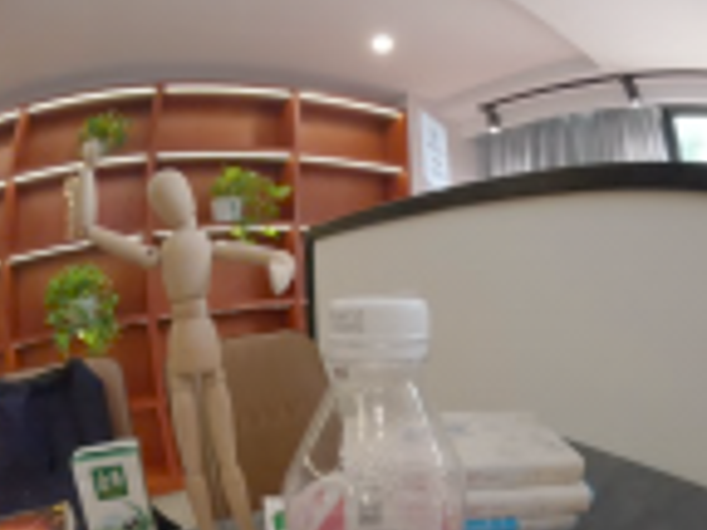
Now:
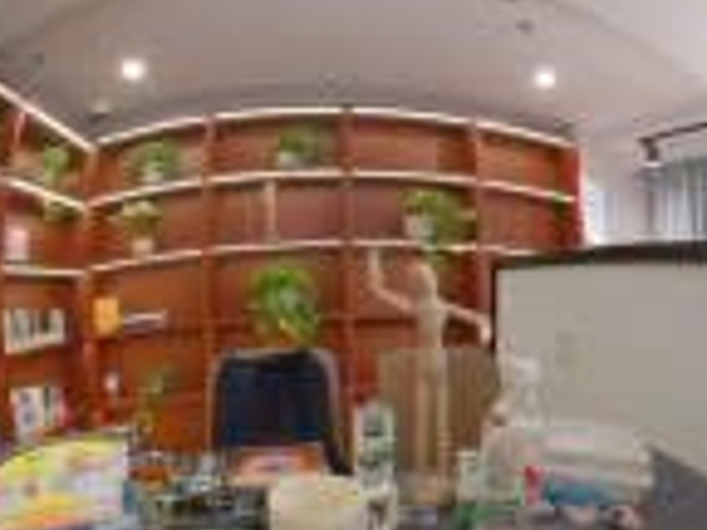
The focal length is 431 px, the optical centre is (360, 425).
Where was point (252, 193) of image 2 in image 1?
[55, 190]
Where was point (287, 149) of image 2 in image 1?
[93, 137]
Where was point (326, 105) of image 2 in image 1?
[140, 86]
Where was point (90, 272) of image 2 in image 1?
out of view
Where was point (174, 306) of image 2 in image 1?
out of view
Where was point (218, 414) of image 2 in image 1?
out of view
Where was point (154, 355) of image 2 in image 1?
out of view
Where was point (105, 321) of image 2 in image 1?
out of view
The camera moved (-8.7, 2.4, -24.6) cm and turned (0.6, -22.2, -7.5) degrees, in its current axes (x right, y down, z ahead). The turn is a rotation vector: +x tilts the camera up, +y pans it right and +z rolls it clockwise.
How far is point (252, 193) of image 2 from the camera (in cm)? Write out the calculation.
Match in image 1: (55, 190)
Lens distortion: too large to triangulate
Depth by eye ≈ 226.2 cm
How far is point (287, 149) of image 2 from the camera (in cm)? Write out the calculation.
Match in image 1: (93, 137)
Lens distortion: too large to triangulate
Depth by eye ≈ 207.9 cm
